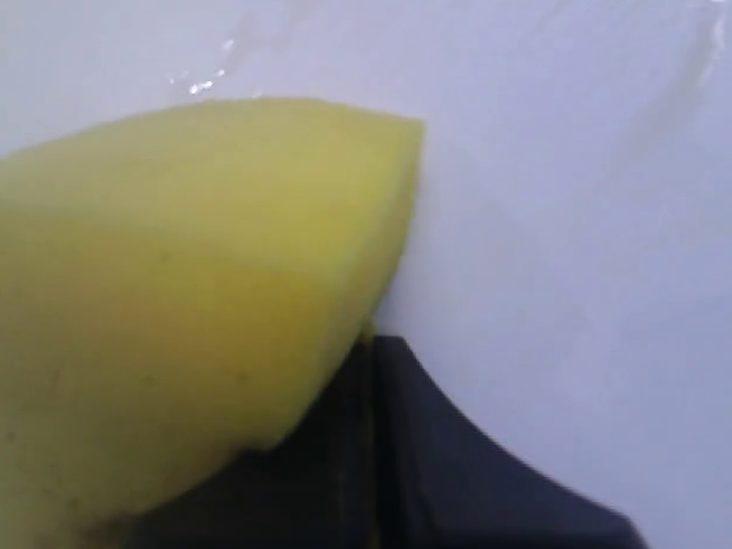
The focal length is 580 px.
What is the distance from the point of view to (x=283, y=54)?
0.117 m

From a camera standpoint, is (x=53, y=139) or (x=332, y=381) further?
(x=53, y=139)

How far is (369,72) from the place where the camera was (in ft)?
0.377

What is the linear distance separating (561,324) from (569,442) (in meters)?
0.023

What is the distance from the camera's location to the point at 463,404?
0.119 meters

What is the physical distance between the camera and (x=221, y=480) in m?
0.067

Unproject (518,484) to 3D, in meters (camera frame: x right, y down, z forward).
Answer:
(0.017, 0.023, 0.066)

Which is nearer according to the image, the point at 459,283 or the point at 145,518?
the point at 145,518

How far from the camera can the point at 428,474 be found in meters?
0.069

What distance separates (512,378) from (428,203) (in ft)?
0.127

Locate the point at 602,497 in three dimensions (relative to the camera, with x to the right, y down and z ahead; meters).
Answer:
(0.047, 0.044, 0.118)

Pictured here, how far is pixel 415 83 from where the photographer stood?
11.4 cm

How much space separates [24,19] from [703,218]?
0.144m

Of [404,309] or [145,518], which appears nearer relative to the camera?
[145,518]

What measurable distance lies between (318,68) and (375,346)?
0.187ft

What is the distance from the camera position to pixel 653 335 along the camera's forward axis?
11.2cm

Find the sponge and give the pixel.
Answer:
[177, 311]

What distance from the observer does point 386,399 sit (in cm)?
9.3
